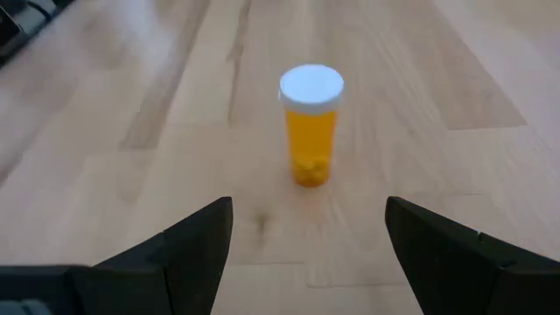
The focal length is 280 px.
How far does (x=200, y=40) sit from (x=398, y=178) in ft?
0.79

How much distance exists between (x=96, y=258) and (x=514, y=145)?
249mm

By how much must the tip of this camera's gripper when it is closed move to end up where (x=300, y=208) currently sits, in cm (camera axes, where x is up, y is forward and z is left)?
(-0.9, 4.9, 0.0)

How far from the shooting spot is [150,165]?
189mm

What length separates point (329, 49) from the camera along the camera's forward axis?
0.26 metres

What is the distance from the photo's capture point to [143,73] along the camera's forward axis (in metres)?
0.26

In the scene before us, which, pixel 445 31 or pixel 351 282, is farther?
pixel 445 31

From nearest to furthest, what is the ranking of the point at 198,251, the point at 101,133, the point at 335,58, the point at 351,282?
the point at 198,251, the point at 351,282, the point at 101,133, the point at 335,58

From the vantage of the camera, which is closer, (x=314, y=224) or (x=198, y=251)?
(x=198, y=251)

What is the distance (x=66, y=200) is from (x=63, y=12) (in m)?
0.35

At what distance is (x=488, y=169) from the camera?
16.2 cm

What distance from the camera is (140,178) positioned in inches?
7.18

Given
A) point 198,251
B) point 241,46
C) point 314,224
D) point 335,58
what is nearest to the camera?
point 198,251

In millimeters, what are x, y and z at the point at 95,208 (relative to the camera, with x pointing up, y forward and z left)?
(-30, 171, 112)

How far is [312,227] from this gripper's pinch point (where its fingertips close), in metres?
0.04

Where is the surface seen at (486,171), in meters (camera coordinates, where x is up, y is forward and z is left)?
(-0.007, 0.162, -0.118)

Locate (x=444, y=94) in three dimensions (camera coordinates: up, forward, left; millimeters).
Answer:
(47, 207, -120)

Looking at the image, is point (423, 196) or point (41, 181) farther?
point (41, 181)

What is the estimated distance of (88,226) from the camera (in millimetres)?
163

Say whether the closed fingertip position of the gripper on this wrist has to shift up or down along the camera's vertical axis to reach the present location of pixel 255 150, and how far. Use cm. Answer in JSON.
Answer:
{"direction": "up", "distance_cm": 2.5}

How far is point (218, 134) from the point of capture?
0.20m

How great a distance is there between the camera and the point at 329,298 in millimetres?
127

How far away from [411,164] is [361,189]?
3.6 centimetres

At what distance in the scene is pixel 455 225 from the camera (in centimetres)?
7.9

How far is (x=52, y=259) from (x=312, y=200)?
5.72 inches

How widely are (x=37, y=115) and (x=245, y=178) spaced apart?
202 millimetres

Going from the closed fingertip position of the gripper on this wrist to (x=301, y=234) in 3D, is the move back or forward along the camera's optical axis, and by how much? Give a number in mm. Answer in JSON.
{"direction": "forward", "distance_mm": 39}
